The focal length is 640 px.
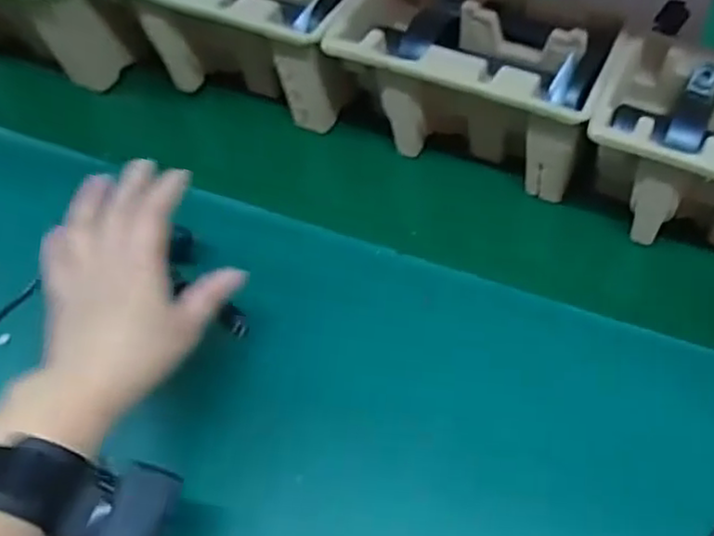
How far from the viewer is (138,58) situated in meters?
0.692

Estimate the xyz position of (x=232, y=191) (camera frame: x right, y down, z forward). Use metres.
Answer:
(-0.117, -0.076, 0.700)

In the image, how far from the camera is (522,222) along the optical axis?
59.8cm

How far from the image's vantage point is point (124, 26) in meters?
0.667

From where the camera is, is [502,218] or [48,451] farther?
[502,218]

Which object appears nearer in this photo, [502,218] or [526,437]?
[526,437]

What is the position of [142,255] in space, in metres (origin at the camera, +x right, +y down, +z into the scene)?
(-0.119, -0.006, 0.413)

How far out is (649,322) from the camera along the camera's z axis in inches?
21.72

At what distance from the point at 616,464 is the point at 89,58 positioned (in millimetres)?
576

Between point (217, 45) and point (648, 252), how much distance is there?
1.414 ft

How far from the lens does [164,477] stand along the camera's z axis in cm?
37.5

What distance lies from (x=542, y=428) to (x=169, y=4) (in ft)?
1.477

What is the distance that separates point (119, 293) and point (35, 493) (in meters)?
0.118

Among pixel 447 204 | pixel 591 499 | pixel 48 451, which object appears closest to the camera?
pixel 48 451

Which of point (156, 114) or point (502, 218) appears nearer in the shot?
point (502, 218)

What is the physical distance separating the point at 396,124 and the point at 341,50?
77mm

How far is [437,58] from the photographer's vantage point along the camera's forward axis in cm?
50.3

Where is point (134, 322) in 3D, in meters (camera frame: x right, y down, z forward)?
(-0.120, 0.032, 0.399)

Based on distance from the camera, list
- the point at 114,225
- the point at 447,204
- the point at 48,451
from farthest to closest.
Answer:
the point at 447,204 > the point at 114,225 > the point at 48,451

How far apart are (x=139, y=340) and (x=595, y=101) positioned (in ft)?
1.118

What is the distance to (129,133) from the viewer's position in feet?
2.313

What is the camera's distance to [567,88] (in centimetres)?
49.0

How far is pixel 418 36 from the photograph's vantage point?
0.545 meters
